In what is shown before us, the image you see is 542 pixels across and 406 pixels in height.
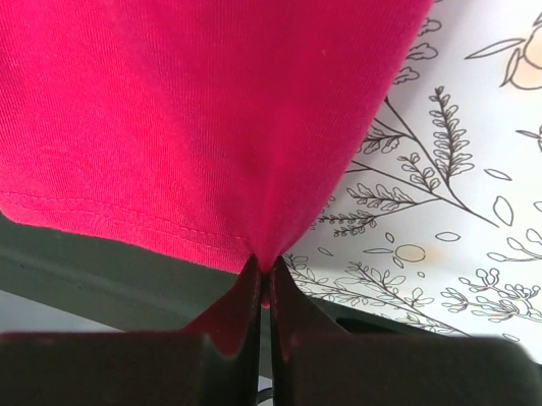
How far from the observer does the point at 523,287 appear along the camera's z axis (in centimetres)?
12.0

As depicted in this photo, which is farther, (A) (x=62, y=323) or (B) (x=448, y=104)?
(A) (x=62, y=323)

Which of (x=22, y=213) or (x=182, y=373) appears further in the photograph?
(x=22, y=213)

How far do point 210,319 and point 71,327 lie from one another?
262 mm

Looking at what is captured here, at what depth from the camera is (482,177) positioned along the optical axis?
3.75 inches

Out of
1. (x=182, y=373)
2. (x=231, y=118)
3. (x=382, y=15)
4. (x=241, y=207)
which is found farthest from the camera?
(x=241, y=207)

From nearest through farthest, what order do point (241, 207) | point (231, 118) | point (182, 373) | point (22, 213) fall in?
point (182, 373)
point (231, 118)
point (241, 207)
point (22, 213)

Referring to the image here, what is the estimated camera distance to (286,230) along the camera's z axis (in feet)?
0.387

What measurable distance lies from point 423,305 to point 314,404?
0.413ft

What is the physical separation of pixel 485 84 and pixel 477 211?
0.122 ft

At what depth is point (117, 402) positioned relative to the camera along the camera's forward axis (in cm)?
3.0

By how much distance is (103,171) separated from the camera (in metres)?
0.127

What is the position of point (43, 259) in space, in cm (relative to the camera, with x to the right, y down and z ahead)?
(-12.2, 3.1, 21.2)

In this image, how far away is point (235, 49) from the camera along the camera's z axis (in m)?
0.086

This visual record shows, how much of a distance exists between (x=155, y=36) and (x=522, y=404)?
8.9cm

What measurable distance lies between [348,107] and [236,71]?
0.026 meters

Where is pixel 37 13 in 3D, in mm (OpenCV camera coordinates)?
(-55, -45, 94)

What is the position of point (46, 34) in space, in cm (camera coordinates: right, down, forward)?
(-5.5, -4.1, 9.7)

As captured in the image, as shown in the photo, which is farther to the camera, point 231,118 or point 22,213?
point 22,213

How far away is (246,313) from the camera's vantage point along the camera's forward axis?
0.089 metres

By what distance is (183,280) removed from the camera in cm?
18.0

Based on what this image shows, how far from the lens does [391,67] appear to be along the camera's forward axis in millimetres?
79

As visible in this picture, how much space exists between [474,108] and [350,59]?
2.8 centimetres
